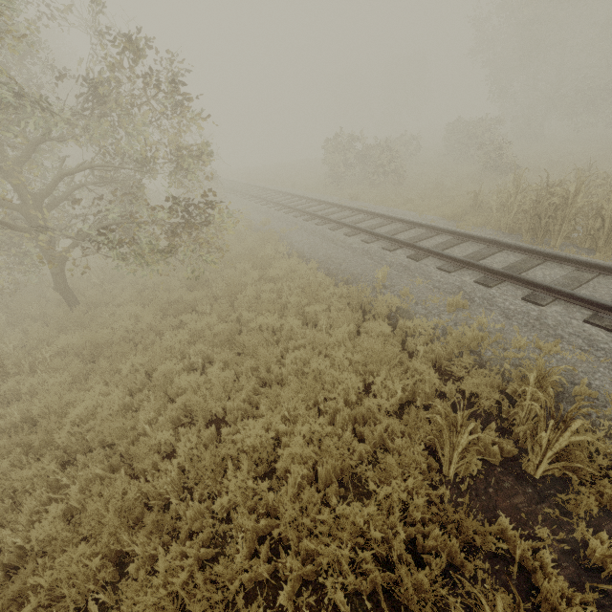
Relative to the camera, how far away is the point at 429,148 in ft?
101

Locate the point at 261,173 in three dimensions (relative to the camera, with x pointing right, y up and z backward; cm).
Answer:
(-450, 1342, -3100)

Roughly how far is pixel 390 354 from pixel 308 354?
1.56 m

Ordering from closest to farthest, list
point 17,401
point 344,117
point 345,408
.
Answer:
point 345,408 → point 17,401 → point 344,117

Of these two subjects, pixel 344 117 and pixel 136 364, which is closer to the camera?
pixel 136 364

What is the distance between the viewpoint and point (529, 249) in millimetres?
7477

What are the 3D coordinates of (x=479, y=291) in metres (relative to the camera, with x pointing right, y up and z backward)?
(3.72, 0.32, -6.57)

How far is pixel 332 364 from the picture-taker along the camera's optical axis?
18.9 ft

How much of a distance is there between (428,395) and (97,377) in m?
6.37

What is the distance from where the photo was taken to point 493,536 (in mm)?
3373

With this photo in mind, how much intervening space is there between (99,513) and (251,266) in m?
7.21

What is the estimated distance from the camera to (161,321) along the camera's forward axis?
8.26 meters

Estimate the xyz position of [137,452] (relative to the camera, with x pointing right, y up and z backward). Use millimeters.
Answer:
(-2532, -2202, -4590)

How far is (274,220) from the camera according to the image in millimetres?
14648

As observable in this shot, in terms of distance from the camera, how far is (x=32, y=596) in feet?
9.82

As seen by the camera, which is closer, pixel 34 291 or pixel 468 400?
pixel 468 400

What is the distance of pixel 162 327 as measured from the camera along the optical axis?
7773 millimetres

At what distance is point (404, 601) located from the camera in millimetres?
3010

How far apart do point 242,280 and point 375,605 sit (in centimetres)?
808

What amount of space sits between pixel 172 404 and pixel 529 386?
18.5ft

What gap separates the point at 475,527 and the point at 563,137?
112 ft

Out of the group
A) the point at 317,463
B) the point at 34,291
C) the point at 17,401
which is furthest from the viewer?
the point at 34,291
